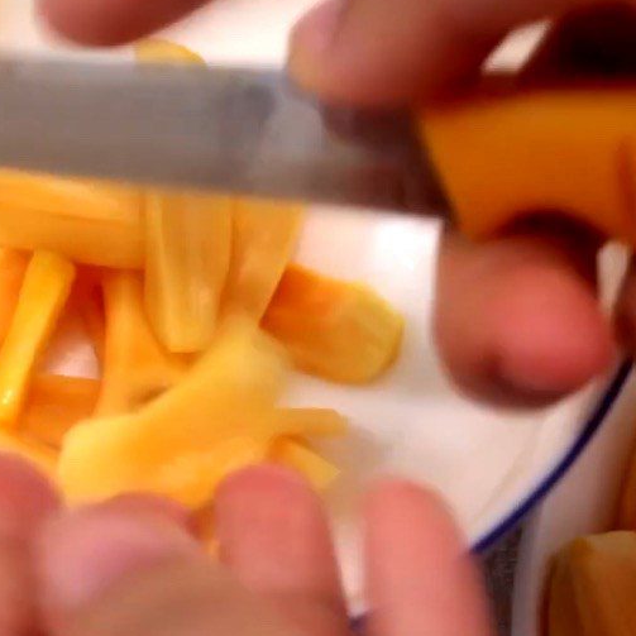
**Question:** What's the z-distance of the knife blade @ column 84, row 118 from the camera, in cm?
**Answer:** 28.6 cm or so.

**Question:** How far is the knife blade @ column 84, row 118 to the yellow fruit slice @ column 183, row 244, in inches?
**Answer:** Just about 2.5 in.

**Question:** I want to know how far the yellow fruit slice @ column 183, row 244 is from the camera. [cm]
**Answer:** 34.6 cm from the camera.

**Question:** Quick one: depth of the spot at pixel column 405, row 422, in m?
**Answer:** Maybe 0.365 m.

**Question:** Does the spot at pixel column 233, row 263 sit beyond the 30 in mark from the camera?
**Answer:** no

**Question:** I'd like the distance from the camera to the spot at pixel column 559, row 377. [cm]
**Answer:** Its depth is about 27.4 cm.

